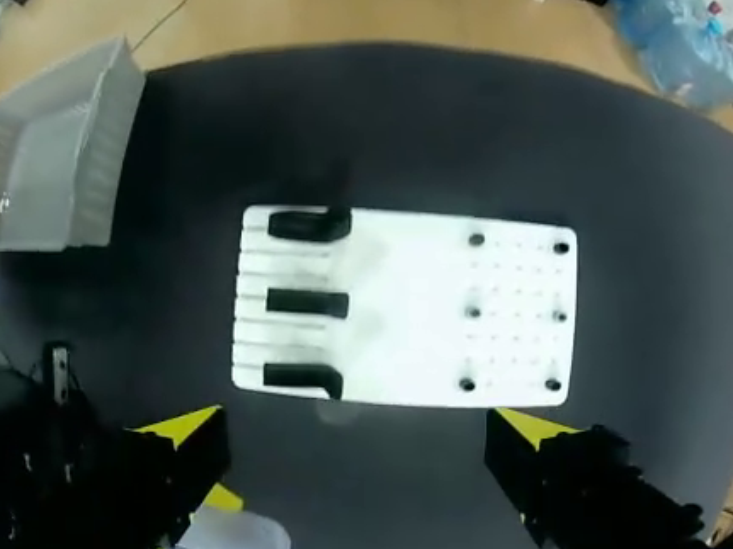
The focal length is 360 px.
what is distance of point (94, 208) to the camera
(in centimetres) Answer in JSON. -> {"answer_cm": 28.1}
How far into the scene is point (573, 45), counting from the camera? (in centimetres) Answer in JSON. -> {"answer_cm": 109.7}
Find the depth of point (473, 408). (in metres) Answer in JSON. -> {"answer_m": 0.282}
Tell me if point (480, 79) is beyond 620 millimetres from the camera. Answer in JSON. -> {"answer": false}
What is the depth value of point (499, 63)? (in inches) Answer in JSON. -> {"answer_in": 12.2}
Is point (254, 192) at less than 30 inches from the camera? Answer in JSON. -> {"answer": true}
